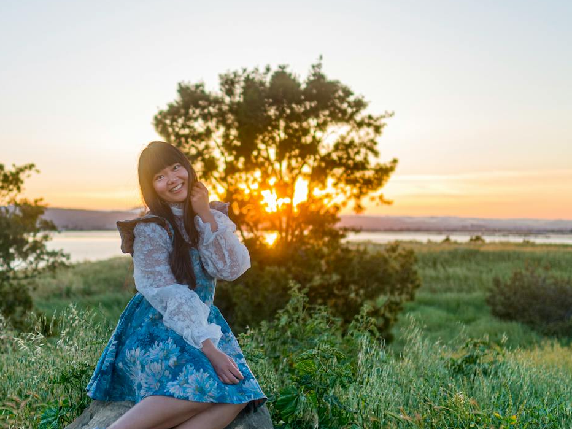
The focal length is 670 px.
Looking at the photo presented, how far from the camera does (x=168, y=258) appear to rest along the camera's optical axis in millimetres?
4113

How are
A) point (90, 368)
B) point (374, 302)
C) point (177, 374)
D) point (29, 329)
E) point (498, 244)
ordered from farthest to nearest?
point (498, 244)
point (374, 302)
point (29, 329)
point (90, 368)
point (177, 374)

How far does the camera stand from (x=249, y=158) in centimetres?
1529

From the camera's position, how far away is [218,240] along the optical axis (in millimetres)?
4181

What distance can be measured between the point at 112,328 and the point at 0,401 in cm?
549

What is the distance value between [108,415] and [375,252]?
11622mm

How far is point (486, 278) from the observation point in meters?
31.4

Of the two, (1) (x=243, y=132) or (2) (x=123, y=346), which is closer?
(2) (x=123, y=346)

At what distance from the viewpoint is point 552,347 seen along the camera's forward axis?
1448 cm

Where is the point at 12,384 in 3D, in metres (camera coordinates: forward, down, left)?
(6.40, 1.73, 2.78)

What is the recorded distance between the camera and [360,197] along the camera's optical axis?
51.4 ft

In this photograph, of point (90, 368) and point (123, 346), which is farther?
point (90, 368)

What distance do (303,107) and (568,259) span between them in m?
28.7

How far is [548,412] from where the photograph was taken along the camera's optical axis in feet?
17.2

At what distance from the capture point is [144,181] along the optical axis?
418cm

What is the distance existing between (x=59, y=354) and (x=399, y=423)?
11.6 ft

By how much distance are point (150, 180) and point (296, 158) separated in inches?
444

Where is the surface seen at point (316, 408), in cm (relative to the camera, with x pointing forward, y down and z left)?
(458, 132, -20)

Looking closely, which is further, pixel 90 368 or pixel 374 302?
pixel 374 302

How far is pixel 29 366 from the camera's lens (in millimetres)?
6678

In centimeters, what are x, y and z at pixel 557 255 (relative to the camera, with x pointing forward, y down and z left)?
(4205, 246, -1549)

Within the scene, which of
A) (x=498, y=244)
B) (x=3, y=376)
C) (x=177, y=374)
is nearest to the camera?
(x=177, y=374)

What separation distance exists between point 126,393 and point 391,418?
1.90 meters
